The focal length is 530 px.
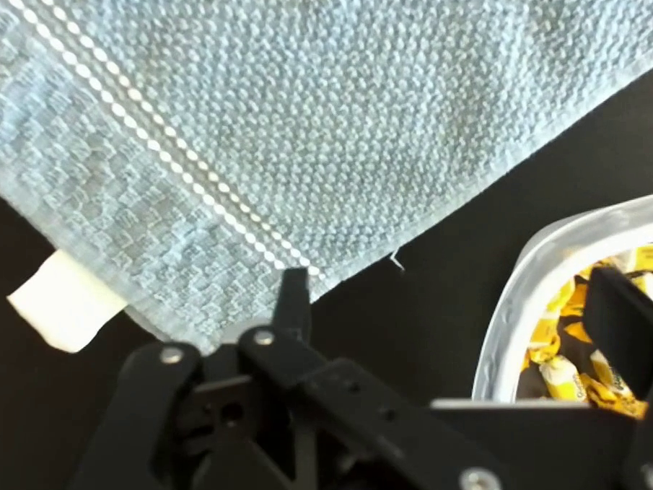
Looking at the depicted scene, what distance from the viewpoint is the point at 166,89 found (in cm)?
19.0

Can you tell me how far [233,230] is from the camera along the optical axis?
214mm

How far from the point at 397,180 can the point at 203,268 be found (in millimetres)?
87

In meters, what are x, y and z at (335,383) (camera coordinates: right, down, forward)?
(0.002, 0.025, 0.095)

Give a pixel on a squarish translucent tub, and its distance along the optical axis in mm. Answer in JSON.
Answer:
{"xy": [504, 342], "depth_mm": 189}

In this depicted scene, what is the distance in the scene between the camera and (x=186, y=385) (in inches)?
4.13

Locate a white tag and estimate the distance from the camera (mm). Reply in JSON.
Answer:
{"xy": [68, 302], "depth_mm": 226}

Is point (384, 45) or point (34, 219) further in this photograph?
point (34, 219)

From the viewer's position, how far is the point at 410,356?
0.245 meters

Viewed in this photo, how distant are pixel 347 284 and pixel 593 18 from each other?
0.449 feet

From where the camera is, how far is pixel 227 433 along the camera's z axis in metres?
0.117

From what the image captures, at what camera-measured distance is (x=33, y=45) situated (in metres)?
0.184

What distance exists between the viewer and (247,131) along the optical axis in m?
0.197

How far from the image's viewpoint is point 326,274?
8.79 inches

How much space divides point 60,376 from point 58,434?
35 millimetres

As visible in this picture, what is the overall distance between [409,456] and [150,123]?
161mm

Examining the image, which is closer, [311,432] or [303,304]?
[311,432]

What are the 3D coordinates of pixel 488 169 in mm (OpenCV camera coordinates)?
(64, -29, 205)

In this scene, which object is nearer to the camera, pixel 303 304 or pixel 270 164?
pixel 303 304
